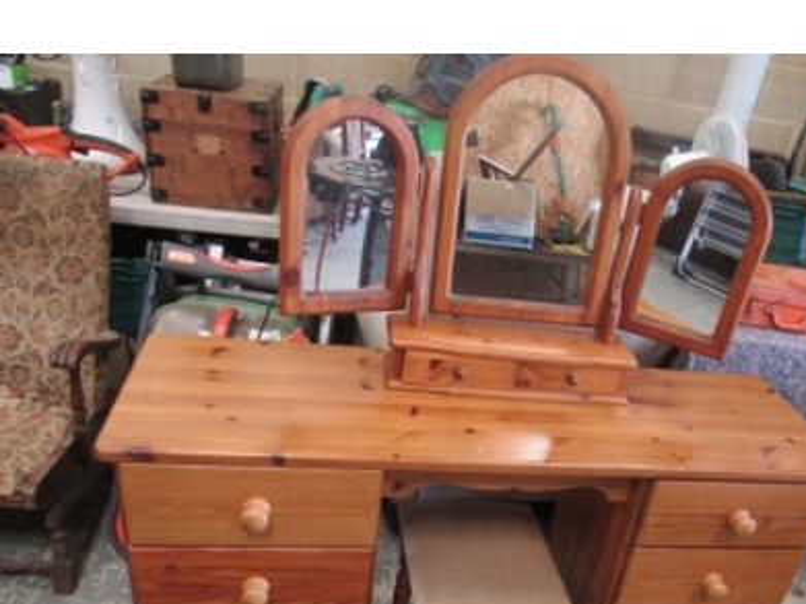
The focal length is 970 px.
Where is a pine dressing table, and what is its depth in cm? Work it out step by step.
Position in the image: (481, 421)
Opposite edges: (128, 526), (796, 415)
Apparent size = √((796 − 128)² + (526 − 415)²) = 677 px
Real size ≈ 132.2 cm
Depth = focal length × real size ÷ apparent size = 970 × 132.2 ÷ 677 = 189.4 cm
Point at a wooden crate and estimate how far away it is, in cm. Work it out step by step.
Position in the image: (213, 145)
Opposite edges: (143, 122), (277, 163)
Apparent size = √((277 − 143)² + (163 − 122)²) = 140 px
Real size ≈ 37.6 cm
Depth = focal length × real size ÷ apparent size = 970 × 37.6 ÷ 140 = 260.5 cm
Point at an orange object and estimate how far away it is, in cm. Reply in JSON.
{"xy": [798, 302], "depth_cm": 246.4}
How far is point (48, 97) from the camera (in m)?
2.84
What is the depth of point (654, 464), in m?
1.85
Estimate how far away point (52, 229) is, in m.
2.44
